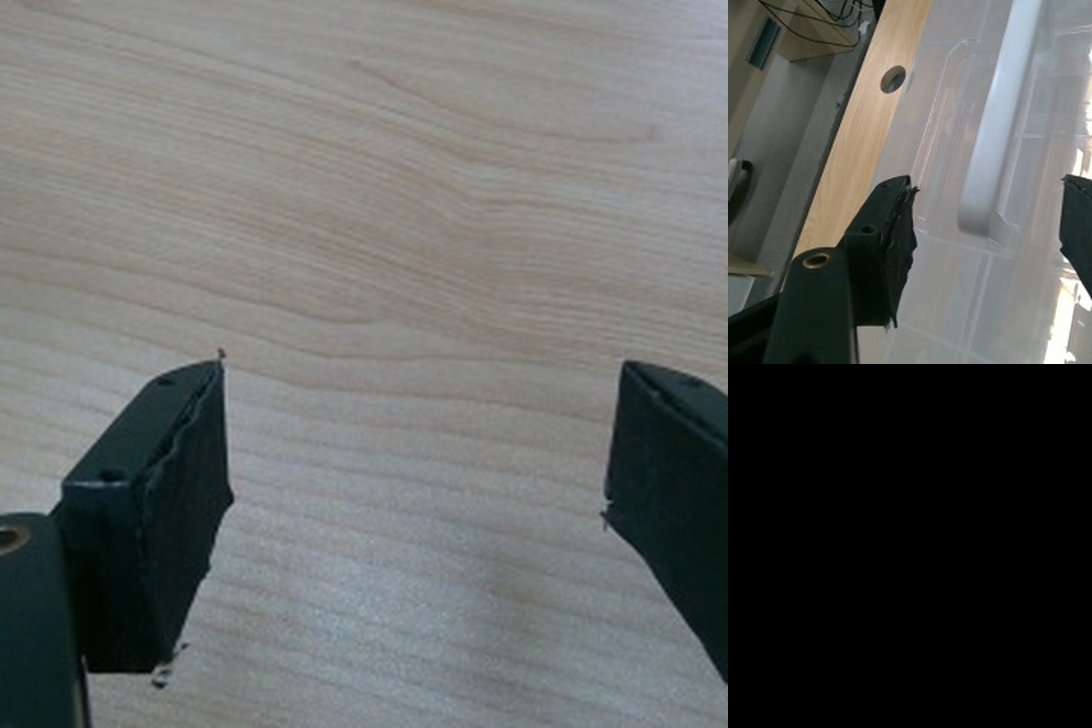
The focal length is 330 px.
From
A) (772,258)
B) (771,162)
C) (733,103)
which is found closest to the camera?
(733,103)

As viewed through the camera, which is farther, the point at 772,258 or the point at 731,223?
the point at 731,223

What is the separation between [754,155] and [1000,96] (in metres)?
2.055

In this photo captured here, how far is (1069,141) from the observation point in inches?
12.66

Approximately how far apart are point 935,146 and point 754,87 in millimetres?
1249

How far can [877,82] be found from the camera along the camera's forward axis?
54.2cm

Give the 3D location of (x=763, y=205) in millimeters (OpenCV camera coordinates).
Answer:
(-722, 118, 1758)

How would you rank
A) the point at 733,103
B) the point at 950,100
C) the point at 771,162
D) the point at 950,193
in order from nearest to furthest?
the point at 950,193 → the point at 950,100 → the point at 733,103 → the point at 771,162

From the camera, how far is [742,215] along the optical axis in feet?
6.030

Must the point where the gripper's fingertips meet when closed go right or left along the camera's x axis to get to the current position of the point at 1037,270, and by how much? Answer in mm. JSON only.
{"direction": "right", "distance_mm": 98}

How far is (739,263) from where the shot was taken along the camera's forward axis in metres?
1.540

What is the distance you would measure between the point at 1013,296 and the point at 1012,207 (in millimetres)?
90

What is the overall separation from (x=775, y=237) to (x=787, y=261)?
0.158 meters

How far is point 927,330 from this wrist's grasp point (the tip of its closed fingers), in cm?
29.0

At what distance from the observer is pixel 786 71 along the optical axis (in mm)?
2088

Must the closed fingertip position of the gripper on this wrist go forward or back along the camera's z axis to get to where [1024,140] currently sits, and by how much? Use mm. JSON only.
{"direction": "forward", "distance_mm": 244}

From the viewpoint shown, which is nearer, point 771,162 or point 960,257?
point 960,257

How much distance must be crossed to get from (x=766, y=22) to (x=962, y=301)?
4.952ft

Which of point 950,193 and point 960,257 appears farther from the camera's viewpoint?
point 950,193

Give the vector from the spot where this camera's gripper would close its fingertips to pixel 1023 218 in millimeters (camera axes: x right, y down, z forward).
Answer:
(91, 36, 218)

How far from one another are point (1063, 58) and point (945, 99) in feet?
0.516

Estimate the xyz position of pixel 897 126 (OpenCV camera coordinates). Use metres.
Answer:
(-0.017, -0.080, 0.481)

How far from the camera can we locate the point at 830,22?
5.424 feet

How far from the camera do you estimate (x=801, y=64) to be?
2.019 metres

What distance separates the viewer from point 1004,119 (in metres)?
0.121

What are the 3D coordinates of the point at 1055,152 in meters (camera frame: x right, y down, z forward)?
(0.152, -0.031, 0.328)

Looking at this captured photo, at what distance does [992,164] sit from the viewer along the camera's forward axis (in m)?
0.117
